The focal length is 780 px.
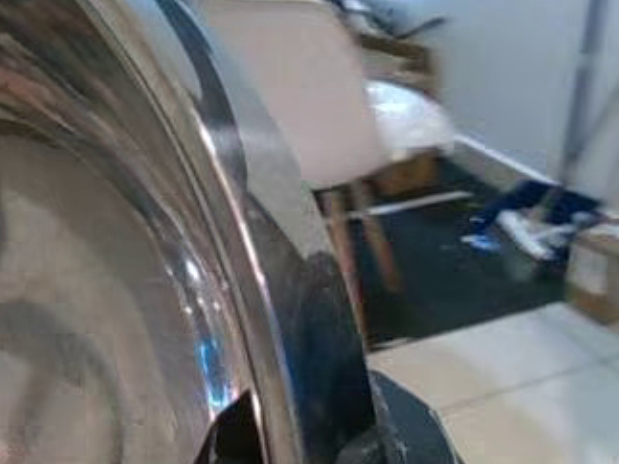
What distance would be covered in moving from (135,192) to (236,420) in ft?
0.139

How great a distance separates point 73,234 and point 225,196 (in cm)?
5.7

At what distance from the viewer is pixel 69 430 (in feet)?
0.392

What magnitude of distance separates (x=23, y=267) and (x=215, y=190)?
6.8 centimetres

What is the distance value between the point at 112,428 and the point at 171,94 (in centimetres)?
6.6

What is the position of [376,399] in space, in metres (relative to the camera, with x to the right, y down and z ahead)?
(0.007, 0.018, 0.082)

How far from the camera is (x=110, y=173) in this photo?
110 millimetres

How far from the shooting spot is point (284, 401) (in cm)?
6.8

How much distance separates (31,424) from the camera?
0.404 ft

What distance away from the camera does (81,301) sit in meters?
0.118

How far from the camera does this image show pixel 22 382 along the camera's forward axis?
125 mm

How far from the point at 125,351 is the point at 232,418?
4.1 cm

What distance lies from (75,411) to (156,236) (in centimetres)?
3.4

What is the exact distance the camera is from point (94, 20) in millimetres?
69

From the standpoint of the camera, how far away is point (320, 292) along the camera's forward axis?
0.250ft

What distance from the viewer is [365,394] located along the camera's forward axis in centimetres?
7.9

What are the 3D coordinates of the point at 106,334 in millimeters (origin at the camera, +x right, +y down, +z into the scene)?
(-31, 15, 116)

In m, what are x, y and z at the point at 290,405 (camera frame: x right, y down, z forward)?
(-0.002, 0.015, 0.068)
